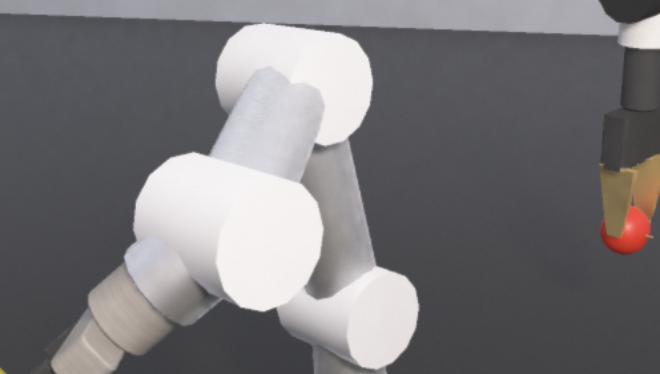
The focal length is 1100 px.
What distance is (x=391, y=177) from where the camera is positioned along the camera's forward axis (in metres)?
2.223

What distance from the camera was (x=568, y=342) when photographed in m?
1.458

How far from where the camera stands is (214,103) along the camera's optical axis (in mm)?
2961

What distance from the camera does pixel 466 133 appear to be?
2.533 meters

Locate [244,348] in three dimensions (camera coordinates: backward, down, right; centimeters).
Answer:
(-148.5, 21.9, -11.7)

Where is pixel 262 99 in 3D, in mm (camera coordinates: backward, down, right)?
(-905, -72, -55)

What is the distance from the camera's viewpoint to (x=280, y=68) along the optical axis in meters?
0.943

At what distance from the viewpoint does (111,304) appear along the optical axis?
2.657 feet

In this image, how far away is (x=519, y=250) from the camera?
1.795m

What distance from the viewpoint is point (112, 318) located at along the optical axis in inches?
31.83

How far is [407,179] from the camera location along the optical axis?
7.250 ft

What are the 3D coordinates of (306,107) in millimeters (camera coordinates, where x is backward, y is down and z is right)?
(-922, -67, -20)
